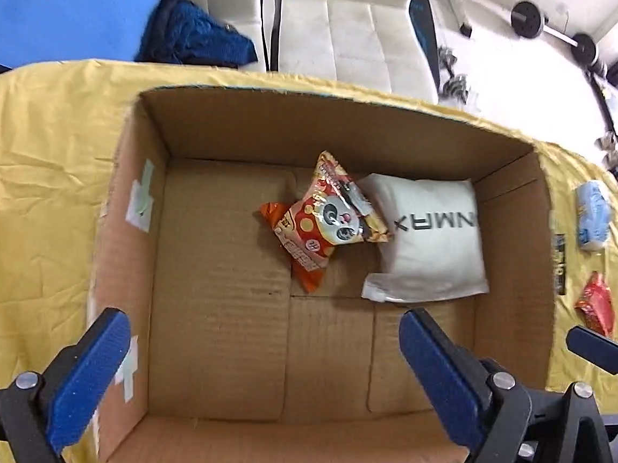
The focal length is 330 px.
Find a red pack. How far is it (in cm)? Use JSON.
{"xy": [333, 214], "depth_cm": 23.9}
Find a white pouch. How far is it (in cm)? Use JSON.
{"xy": [432, 260], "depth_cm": 23.2}
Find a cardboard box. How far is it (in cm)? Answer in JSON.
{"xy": [249, 383], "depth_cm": 25.4}
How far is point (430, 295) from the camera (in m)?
0.244
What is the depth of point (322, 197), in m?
0.241
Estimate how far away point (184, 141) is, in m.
0.262
